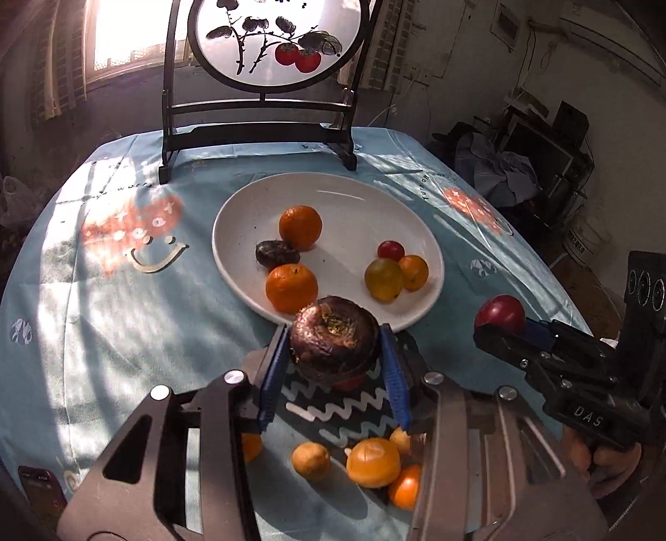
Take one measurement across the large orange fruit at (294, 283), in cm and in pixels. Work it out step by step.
Physical size ≈ 4.3 cm
Opposite edges: (269, 300), (312, 273)
Size in the image = sqrt((312 - 269)^2 + (300 - 273)^2) = 51 px
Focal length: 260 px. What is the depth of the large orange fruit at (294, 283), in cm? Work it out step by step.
Depth = focal length * physical size / size in the image = 260 * 4.3 / 51 = 21.9 cm
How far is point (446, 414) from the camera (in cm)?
6.1
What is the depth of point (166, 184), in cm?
32.0
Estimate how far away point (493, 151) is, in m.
1.068
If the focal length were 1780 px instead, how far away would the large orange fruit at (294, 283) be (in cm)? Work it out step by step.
Depth = focal length * physical size / size in the image = 1780 * 4.3 / 51 = 150.1 cm
